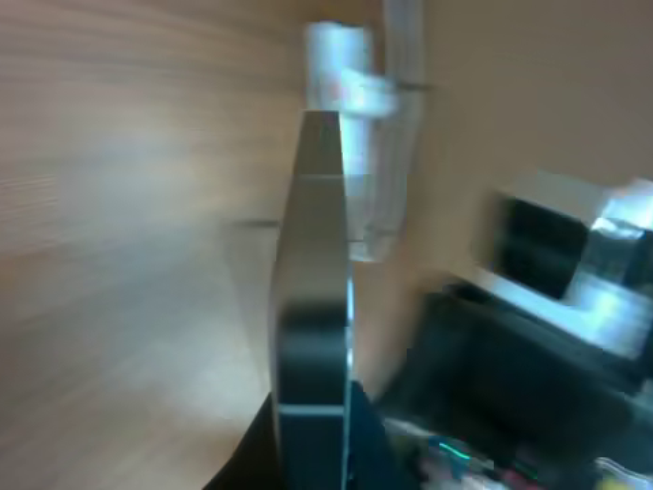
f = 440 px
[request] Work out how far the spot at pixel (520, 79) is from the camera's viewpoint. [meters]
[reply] ~0.786 meters.
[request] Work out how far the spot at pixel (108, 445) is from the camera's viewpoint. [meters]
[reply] ~0.283 meters.
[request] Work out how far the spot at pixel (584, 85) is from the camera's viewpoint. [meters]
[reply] ~0.742 meters.
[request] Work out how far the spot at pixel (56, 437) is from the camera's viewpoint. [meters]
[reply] ~0.252 meters.
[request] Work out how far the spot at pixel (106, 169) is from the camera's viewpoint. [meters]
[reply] ~0.267 meters.
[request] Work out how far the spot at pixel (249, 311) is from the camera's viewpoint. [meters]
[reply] ~0.405 meters.
